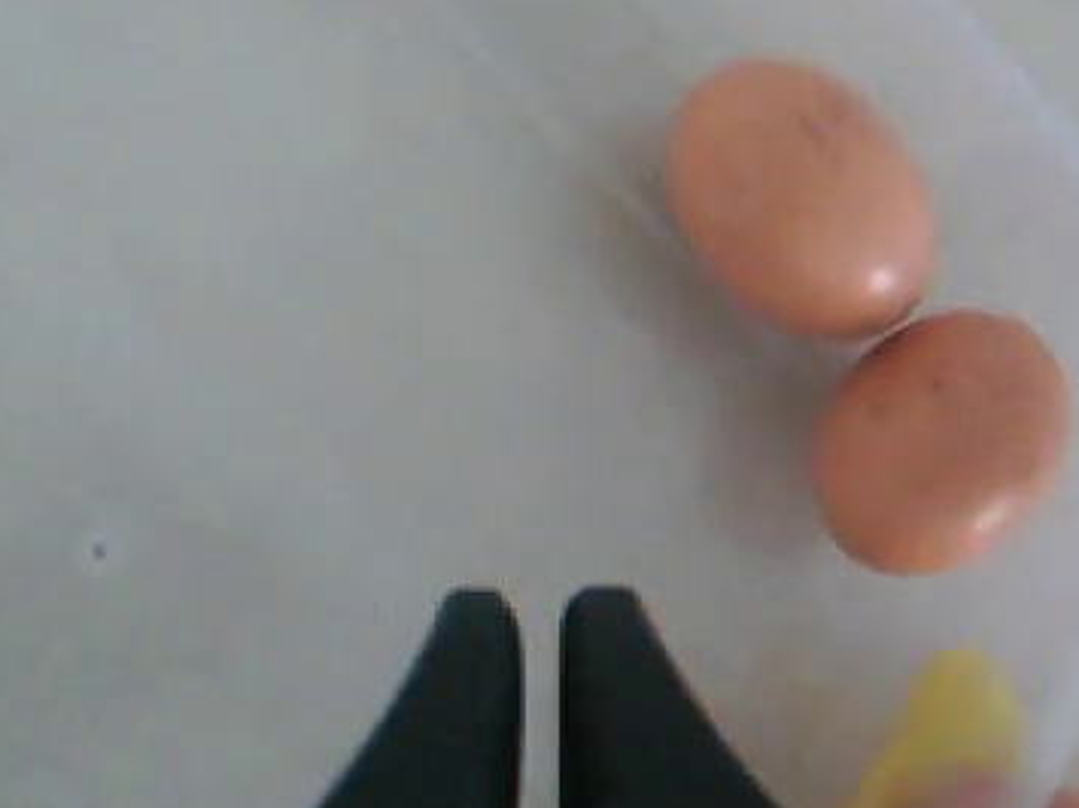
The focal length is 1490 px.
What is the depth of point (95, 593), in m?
0.245
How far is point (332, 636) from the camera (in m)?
0.259
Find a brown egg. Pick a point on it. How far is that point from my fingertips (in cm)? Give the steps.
Where the fingertips would meet: at (558, 735), depth ≈ 12.0 cm
Brown egg: at (794, 189), depth ≈ 25.9 cm
Ahead = object depth - fingertip depth = 25.9 - 12.0 = 13.9 cm
Right of the fingertips ≈ 4.0 cm
Down from the fingertips ≈ -5.8 cm
Total distance = sqrt(ahead^2 + right^2 + down^2) = sqrt(13.9^2 + 4.0^2 + (-5.8)^2) = 15.6 cm
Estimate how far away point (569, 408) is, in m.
0.282
